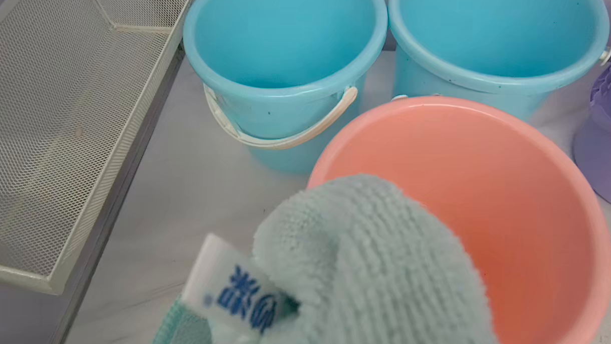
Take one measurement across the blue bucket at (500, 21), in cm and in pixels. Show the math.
Real size: about 22.1 cm
Edges: (389, 8), (610, 50)
Apparent size = sqrt((610 - 389)^2 + (50 - 8)^2) = 225 px
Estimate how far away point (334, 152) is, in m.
0.282
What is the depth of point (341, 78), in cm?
32.0
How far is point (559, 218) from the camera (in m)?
0.267
